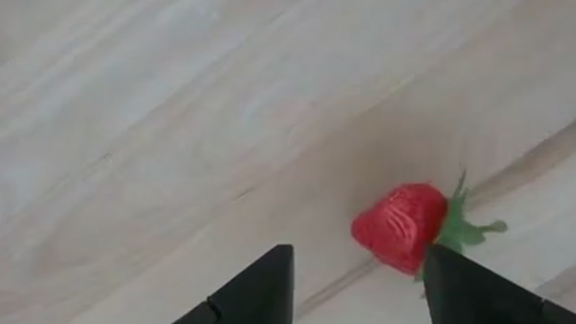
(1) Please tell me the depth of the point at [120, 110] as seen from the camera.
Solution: 0.173m
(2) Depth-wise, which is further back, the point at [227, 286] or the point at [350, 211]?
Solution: the point at [350, 211]
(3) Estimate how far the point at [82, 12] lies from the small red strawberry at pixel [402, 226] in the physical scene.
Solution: 0.140m
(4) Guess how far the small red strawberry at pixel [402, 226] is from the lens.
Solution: 0.141m
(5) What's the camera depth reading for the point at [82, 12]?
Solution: 0.172m
